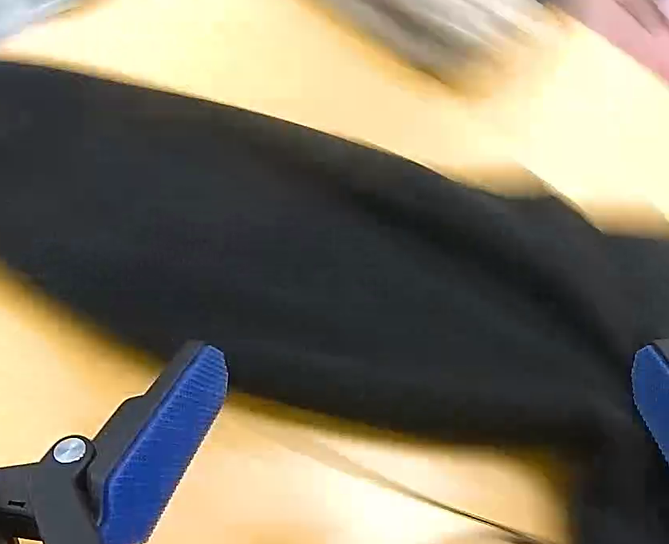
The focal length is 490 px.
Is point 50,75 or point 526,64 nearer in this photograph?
point 50,75

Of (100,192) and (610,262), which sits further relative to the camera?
(610,262)

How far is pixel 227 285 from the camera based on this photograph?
8.26 inches

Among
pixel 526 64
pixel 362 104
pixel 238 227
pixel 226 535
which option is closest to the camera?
pixel 226 535

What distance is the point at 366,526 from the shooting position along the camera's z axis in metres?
0.179

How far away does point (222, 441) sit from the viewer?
0.183 meters

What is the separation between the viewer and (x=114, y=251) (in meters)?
0.200

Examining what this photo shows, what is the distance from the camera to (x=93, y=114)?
234 millimetres

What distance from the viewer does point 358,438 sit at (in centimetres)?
20.0

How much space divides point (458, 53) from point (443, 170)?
0.135 m

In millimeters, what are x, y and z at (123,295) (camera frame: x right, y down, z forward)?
(-90, 12, 194)

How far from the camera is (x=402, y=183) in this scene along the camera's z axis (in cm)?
27.1

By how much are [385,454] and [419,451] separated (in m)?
0.016

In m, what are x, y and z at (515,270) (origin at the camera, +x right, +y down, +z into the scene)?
(0.101, 0.000, 0.262)

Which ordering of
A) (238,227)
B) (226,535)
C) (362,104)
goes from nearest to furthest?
1. (226,535)
2. (238,227)
3. (362,104)

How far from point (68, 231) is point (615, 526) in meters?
0.286

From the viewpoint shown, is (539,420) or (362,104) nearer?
(539,420)

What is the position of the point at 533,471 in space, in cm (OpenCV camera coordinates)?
(9.0, 9.9, 20.8)

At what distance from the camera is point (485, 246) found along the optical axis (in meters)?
0.264

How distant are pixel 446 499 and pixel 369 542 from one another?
0.040 m

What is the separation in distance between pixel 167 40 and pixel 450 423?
29.6cm

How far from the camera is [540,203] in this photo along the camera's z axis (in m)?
0.301

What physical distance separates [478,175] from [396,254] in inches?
4.44
